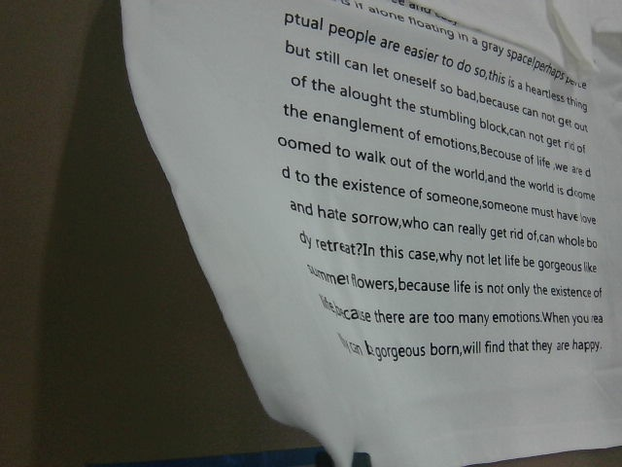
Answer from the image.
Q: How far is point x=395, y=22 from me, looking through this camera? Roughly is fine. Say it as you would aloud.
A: three hundred forty-seven millimetres
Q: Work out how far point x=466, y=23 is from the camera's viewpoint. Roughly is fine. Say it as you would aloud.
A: three hundred seventy-eight millimetres
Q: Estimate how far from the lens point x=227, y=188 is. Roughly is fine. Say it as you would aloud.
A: two hundred fifty-eight millimetres
